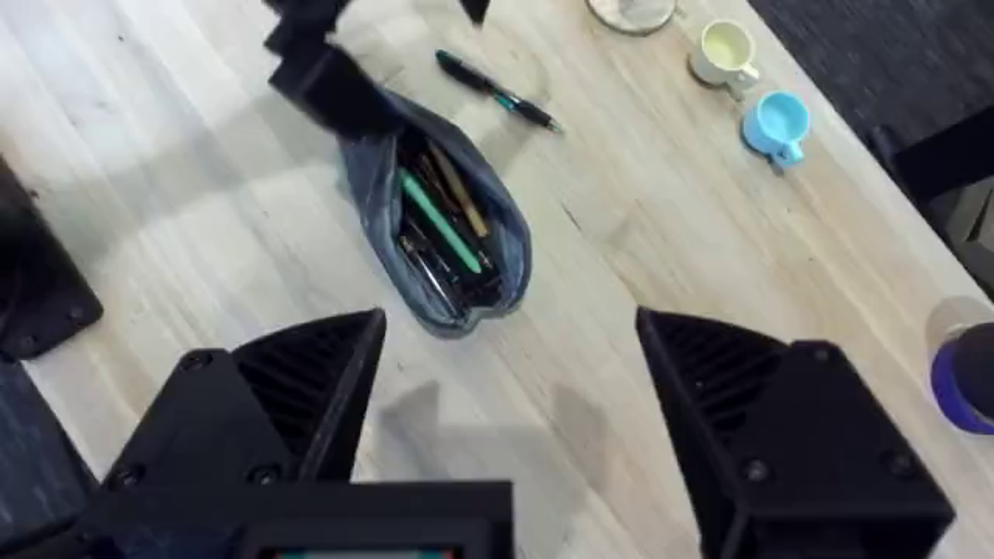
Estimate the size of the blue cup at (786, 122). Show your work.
Physical size ≈ 6.0 cm
Endpoints: (761, 151), (803, 104)
Size in pixels = √((803 - 761)² + (151 - 104)²) = 63 px
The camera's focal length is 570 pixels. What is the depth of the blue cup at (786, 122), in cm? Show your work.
Depth = focal length × physical size / size in pixels = 570 × 6.0 / 63 = 54.3 cm
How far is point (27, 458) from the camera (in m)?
1.202
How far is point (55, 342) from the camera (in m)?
0.454
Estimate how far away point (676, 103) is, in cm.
58.4
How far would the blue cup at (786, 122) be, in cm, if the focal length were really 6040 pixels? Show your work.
Depth = focal length × physical size / size in pixels = 6040 × 6.0 / 63 = 575.2 cm
